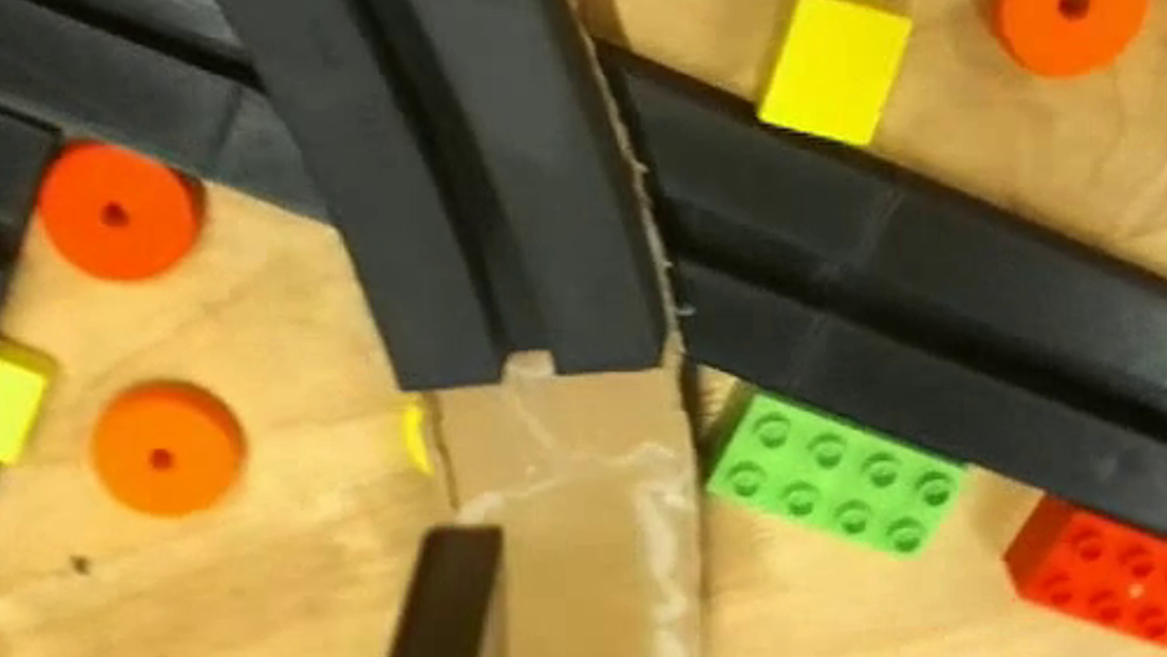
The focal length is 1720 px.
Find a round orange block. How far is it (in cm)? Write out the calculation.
Position in the image: (167, 445)
Edges: (92, 450), (244, 450)
Size in pixels = 244 − 92 = 152 px
Physical size ≈ 3.9 cm
Distance = focal length × physical size ÷ size in pixels = 1720 × 3.9 ÷ 152 = 44.1 cm
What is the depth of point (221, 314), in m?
0.44
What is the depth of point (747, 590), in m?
0.49
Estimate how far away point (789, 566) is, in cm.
49.2
